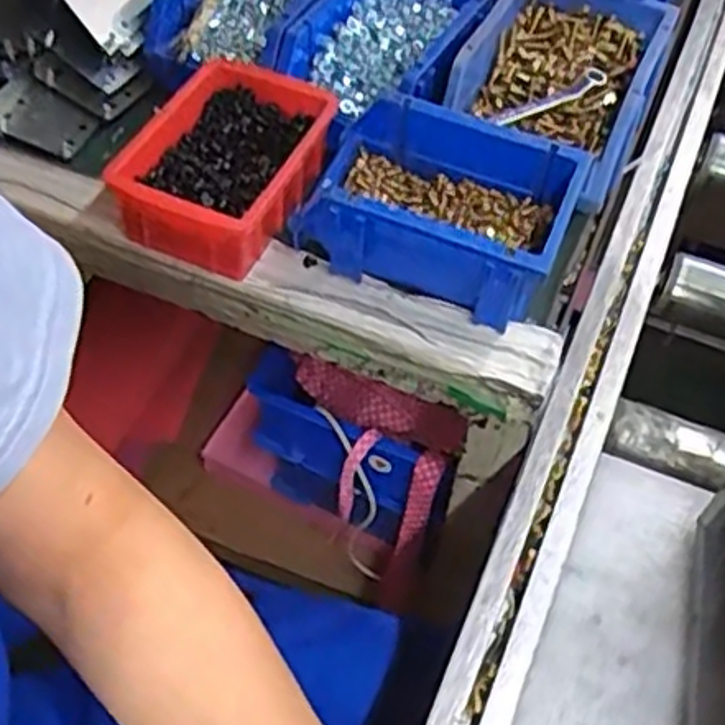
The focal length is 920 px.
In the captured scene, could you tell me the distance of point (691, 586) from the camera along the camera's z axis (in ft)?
1.65

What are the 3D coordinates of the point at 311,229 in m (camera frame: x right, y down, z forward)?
(-0.032, -0.084, 0.580)

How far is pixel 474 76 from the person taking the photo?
25.45 inches

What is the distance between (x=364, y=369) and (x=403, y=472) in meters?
0.18

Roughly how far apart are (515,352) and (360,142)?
17.5 cm

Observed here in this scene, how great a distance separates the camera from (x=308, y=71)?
25.84 inches

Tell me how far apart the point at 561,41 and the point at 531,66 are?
1.37 inches

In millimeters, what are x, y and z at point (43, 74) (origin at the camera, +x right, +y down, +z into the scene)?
(-223, -201, 654)

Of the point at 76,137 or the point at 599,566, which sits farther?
the point at 76,137

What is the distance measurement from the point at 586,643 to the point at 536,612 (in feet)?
0.10

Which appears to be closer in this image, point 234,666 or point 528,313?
point 234,666

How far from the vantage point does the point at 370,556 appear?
857 millimetres

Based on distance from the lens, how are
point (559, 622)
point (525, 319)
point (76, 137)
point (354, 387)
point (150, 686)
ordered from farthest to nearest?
point (354, 387)
point (76, 137)
point (525, 319)
point (559, 622)
point (150, 686)

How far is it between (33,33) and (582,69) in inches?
15.02

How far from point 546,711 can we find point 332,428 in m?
0.32

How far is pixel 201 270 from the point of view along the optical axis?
583mm

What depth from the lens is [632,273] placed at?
652 millimetres

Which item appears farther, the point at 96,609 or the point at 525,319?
the point at 525,319

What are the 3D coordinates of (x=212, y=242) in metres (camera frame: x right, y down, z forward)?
(-0.090, -0.072, 0.559)

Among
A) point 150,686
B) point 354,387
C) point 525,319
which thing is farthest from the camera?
point 354,387

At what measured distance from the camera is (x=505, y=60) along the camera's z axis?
0.67 m

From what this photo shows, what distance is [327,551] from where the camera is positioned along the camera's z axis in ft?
2.86

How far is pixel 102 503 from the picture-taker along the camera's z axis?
0.37m
